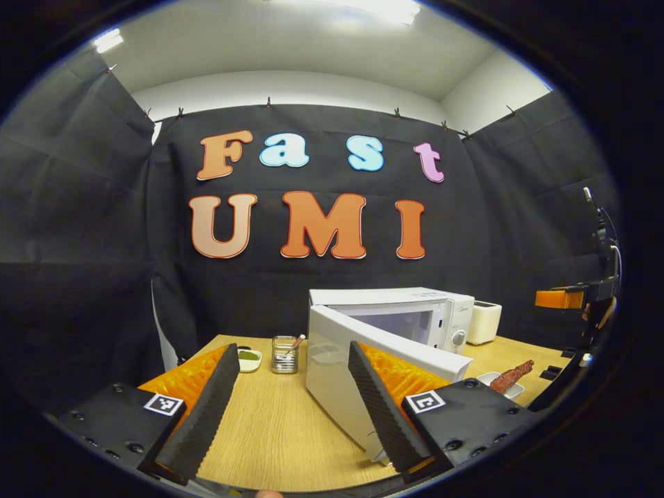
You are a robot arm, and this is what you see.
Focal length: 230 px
Comparing point (375, 171) and point (102, 229), the smaller distance from the camera belongs to point (102, 229).
Comparing point (197, 100) and point (105, 271), the smaller distance from the camera belongs to point (105, 271).
Comparing point (299, 384) and point (348, 105), the smaller distance from the camera belongs to point (299, 384).
